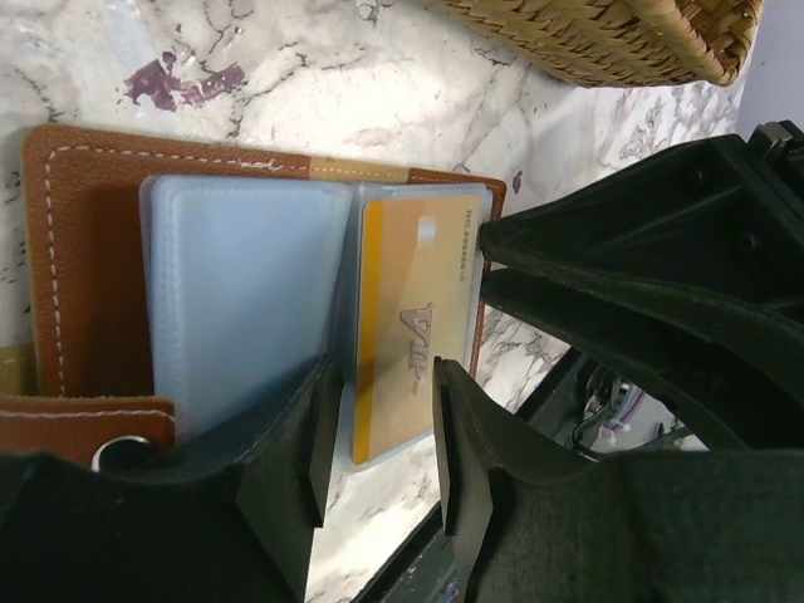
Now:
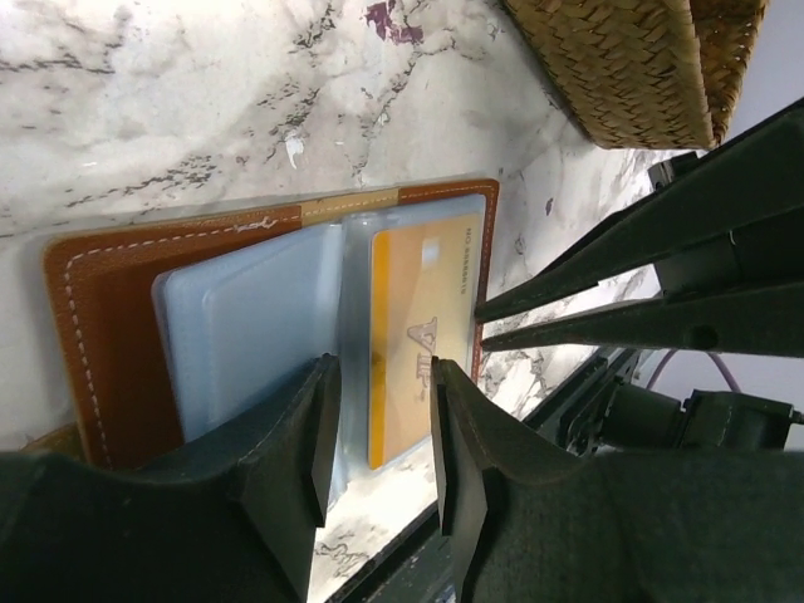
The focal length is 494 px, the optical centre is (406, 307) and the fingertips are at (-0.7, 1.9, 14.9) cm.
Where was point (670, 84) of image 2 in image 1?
[640, 34]
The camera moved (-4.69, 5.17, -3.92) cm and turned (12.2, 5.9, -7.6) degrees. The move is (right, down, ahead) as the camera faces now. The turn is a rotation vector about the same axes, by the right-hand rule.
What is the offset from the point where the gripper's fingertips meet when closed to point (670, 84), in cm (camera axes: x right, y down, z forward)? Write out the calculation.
Match in image 1: (640, 34)
Lens distortion: small
With the camera's turn undone = (640, 34) rotated by (-12.2, -5.9, 7.6) degrees = (588, 192)
Parallax in y = 192 - 84 = 108 px
Pixels from centre = 192 - 307 = -115 px
Depth = (focal length · move down - pixels from centre · move ahead) / parallax = (494 · 5.17 - (-115) · (-3.92)) / 108 = (2553.98 - 450.8) / 108 = 2103.18 / 108 = 19.5 cm
Right of the camera ≈ 10.6 cm
Down from the camera ≈ -8.9 cm
From the fingertips = (right, down, depth) - fingertips = (10.6, -8.9, 19.5) - (-0.7, 1.9, 14.9) = (11.3, -10.8, 4.6) cm
Between the fingers? no
